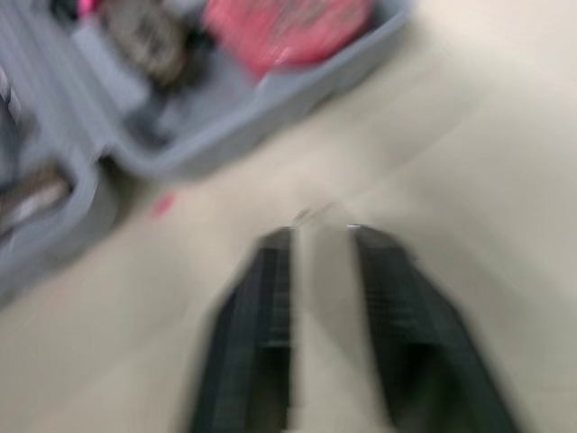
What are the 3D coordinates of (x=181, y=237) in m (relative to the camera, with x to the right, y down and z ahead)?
(-0.036, 0.008, 0.122)

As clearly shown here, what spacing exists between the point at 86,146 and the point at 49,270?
0.140 ft

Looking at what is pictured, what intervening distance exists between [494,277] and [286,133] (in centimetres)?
8.8

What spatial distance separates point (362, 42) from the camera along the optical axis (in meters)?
0.124

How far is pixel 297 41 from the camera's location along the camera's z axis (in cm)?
12.3

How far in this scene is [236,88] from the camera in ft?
0.446

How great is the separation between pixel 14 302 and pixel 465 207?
0.515 feet

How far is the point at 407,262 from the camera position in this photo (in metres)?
0.075

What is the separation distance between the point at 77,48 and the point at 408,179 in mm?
134

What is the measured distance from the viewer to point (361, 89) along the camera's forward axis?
13.9 centimetres

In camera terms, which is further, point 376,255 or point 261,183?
point 261,183

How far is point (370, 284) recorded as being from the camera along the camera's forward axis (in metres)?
0.079

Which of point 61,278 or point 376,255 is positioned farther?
point 61,278

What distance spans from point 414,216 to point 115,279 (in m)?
0.104

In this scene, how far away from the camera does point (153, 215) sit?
0.409 feet

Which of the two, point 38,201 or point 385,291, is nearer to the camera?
point 385,291

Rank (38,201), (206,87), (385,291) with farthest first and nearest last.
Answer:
1. (206,87)
2. (38,201)
3. (385,291)

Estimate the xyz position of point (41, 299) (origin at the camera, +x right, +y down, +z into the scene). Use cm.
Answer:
(-8.1, 2.8, 11.6)

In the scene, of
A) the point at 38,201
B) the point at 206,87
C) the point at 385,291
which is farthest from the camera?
the point at 206,87

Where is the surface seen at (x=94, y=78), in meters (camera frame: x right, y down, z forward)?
(-0.070, -0.050, 0.128)

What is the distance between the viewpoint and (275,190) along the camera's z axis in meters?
0.127

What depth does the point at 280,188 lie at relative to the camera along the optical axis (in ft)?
0.418

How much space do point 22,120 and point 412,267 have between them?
14.1 centimetres
